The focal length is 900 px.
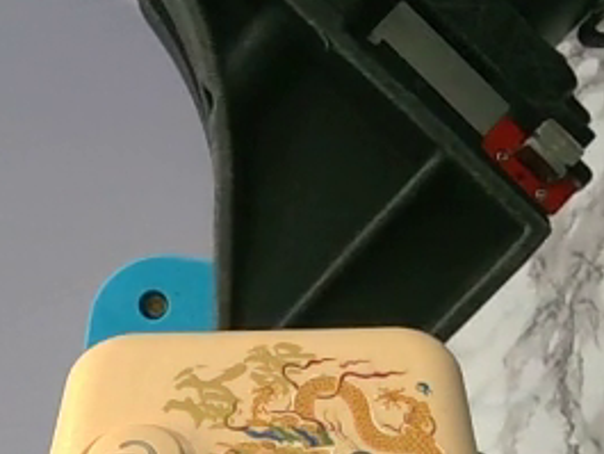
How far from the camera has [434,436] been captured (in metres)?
0.113

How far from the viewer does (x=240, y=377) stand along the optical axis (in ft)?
0.400

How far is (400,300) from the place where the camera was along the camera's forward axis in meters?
0.171

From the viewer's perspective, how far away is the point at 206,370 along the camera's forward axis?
0.403ft

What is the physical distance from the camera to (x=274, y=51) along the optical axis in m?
0.168

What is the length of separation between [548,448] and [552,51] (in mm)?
437

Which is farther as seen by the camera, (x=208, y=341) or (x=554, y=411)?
(x=554, y=411)

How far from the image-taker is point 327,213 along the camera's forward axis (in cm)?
17.0

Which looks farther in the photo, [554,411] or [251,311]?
[554,411]

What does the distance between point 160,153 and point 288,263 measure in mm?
750

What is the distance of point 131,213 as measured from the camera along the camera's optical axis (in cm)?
86.0

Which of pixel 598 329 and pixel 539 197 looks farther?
pixel 598 329

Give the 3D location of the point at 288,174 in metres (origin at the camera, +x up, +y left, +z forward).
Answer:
(0.009, 0.003, 0.171)

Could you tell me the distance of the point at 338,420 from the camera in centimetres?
11.5

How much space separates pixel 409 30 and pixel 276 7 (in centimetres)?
2.4

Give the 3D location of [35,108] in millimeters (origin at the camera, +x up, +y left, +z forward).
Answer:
(102, 234, 810)

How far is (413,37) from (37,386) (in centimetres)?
64.4

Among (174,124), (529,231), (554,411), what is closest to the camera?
(529,231)

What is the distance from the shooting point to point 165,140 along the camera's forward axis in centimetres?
91.5

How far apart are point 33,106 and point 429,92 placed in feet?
2.290

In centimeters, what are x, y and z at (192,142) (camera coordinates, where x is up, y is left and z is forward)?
(8.3, 11.2, 94.1)

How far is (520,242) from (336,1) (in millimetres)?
54

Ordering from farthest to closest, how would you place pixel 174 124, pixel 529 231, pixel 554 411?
pixel 174 124 > pixel 554 411 > pixel 529 231
